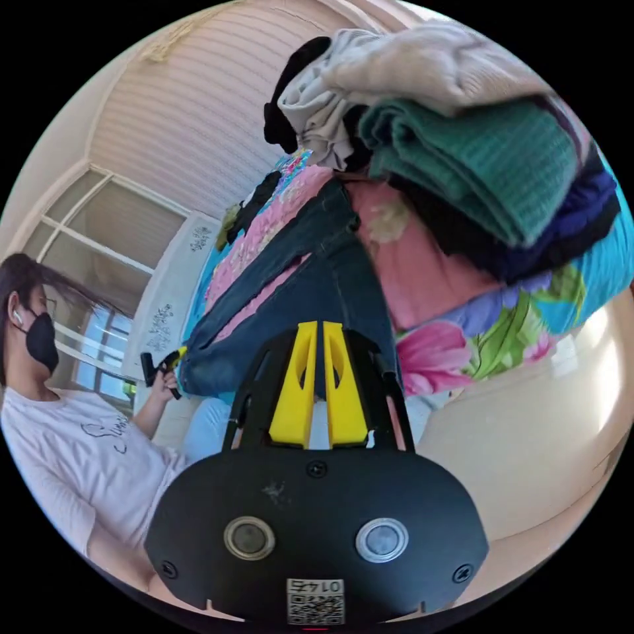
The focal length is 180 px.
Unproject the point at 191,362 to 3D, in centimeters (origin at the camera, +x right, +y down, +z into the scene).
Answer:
(-64.6, 19.6, 79.7)

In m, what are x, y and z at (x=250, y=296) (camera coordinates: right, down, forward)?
(-0.208, -0.085, 0.541)

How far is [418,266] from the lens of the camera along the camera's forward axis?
209mm

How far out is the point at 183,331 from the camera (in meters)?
1.412

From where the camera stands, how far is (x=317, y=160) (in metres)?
0.352

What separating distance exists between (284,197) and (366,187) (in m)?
0.477

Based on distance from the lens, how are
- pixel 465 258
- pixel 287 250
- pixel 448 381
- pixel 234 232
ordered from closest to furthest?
pixel 465 258 → pixel 448 381 → pixel 287 250 → pixel 234 232

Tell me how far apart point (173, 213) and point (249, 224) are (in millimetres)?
1849

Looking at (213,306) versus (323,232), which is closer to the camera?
(323,232)

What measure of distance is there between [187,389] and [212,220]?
2.097 m

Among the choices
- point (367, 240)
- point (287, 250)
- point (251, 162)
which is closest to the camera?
point (367, 240)

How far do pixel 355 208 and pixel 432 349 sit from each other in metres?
0.303

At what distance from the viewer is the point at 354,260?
283 millimetres

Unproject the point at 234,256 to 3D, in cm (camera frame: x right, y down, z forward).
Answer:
(-44.9, -36.1, 89.6)

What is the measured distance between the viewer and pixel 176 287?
4.790 ft

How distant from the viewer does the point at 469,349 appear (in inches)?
6.94

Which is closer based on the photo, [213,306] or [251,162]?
[213,306]

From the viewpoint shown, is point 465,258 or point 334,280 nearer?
point 465,258

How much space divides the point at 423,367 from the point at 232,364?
1.620 feet

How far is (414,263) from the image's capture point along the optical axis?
0.701 feet

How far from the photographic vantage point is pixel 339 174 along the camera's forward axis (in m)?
0.398

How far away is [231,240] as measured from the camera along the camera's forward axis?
1206 millimetres

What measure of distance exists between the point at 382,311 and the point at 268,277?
34.0 centimetres
